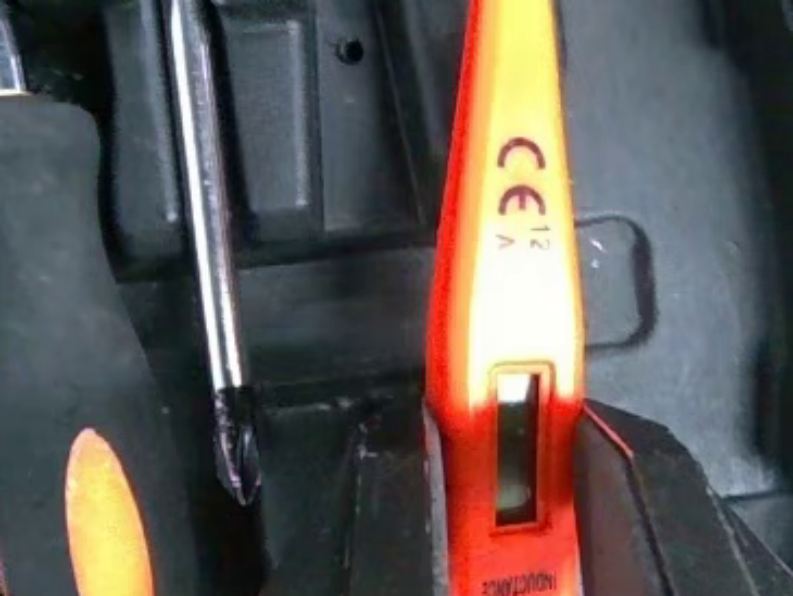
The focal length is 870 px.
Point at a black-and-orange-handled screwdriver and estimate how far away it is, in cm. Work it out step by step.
Location: (505, 353)
Edge pixels: (429, 340), (583, 340)
Size in pixels = 583 - 429 = 154 px
Actual size ~ 1.6 cm
Distance from the camera = focal length * actual size / size in pixels = 870 * 1.6 / 154 = 9.0 cm
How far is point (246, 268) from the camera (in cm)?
11.4
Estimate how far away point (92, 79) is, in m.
0.10
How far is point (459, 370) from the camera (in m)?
0.09
